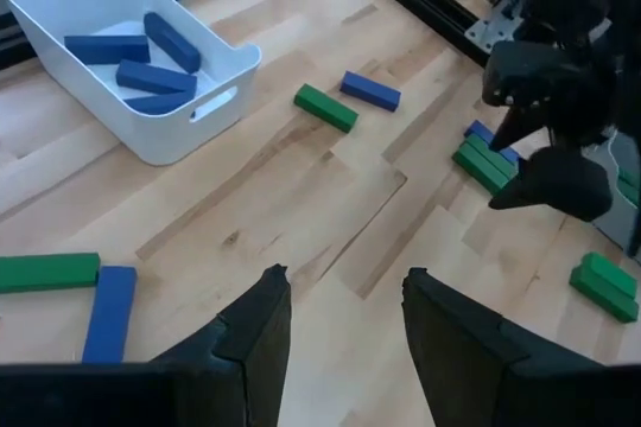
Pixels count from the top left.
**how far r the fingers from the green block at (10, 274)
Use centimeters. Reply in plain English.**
Straight-line range from the fingertips to the green block at (10, 274): 28.5 centimeters.

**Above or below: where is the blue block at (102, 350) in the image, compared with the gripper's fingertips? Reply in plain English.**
In the image, the blue block at (102, 350) is below the gripper's fingertips.

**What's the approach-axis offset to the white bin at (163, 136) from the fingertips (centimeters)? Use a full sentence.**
Projected onto the approach axis, the distance from the fingertips to the white bin at (163, 136) comes to 22.8 centimeters.

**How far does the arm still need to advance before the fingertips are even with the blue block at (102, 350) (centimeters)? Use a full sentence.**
The gripper's remaining advance to be level with the blue block at (102, 350) is 12.4 centimeters.

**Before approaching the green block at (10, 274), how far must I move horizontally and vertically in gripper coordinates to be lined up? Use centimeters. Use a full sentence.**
The in-plane displacement from the gripper axis to the green block at (10, 274) amounts to 23.1 centimeters to the left and 7.8 centimeters down.

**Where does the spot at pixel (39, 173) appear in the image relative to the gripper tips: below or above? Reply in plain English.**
In the image, the spot at pixel (39, 173) is above the gripper tips.

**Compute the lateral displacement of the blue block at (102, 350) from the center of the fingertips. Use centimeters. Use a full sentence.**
The sideways correction needed to align the end effector with the blue block at (102, 350) is 16.0 centimeters to the left.

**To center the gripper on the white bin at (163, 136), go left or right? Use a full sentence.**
In this image, the white bin at (163, 136) sits on the gripper's left.

